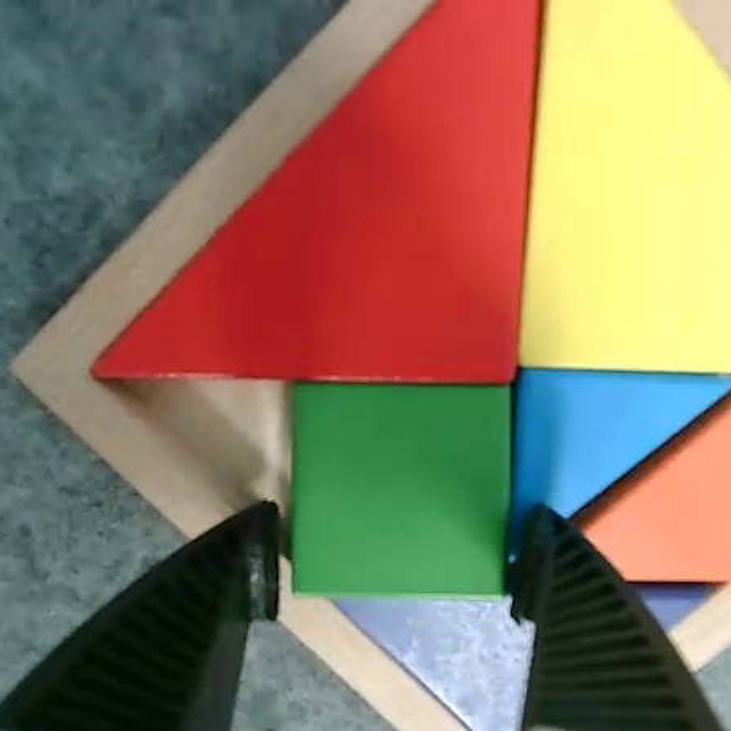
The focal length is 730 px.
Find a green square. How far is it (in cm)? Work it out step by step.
Position in the image: (399, 488)
Endpoints: (291, 489), (511, 492)
Size in the image = √((511 − 291)² + (492 − 489)²) = 220 px
True size ≈ 3.6 cm
Distance = focal length × true size / size in the image = 730 × 3.6 / 220 = 11.9 cm
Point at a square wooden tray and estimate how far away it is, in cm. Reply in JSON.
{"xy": [106, 407], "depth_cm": 12.3}
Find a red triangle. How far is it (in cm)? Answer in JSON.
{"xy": [363, 243], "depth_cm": 11.3}
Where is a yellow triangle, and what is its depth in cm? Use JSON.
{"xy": [655, 213], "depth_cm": 11.1}
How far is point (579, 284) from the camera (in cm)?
11.4
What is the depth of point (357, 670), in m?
0.133
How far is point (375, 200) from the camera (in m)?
0.112
